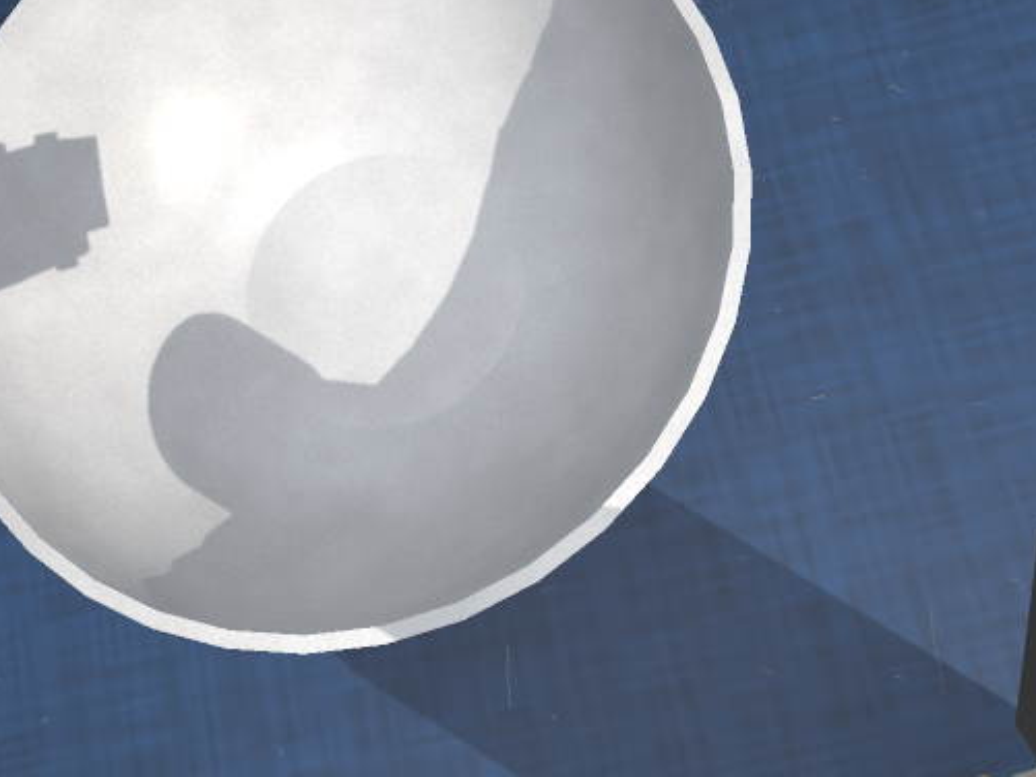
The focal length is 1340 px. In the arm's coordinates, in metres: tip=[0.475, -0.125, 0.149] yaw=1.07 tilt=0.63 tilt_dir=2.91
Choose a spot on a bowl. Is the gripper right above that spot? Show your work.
Bowl: pixel (333, 242)
Spot straight below the gripper: (581, 666)
Error right in the image ≈ -0.052 m
Error up in the image ≈ 0.093 m
Image right, in the arm's axes = (cos(yaw), sin(yaw)) = (cos(1.07), sin(1.07)) = (0.480, 0.877)
Image up, in the arm's axes = (-sin(yaw), cos(yaw)) = (-0.877, 0.480)
Move = error right * image right + error up * image up = -0.052 * (0.480, 0.877) + 0.093 * (-0.877, 0.480) = (-0.107, -0.001) m
Goal = tip + move = (0.475, -0.125) + (-0.107, -0.001) = (0.368, -0.126) m
Distance to move = sqrt((-0.107)^2 + (-0.001)^2) = 0.107 m
Lined up (within 0.02 m)? 0.107 >= 0.02, so no
